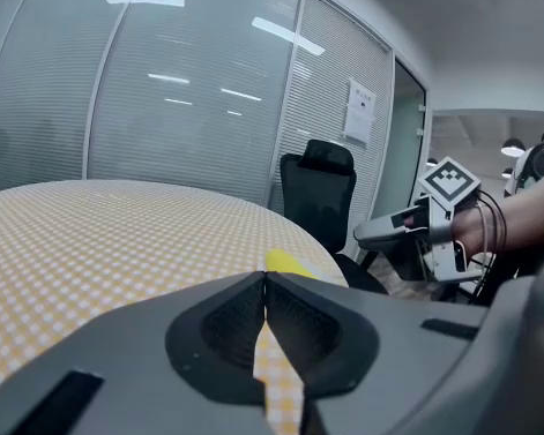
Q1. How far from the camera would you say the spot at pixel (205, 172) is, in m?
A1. ~0.914 m

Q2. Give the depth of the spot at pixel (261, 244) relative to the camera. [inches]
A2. ~15.7 in

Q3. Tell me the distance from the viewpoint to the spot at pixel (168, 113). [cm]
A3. ~72.0 cm

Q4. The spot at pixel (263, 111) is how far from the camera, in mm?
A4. ~920 mm

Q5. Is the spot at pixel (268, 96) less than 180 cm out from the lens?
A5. Yes

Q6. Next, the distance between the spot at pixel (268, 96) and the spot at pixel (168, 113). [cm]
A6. ~59.7 cm

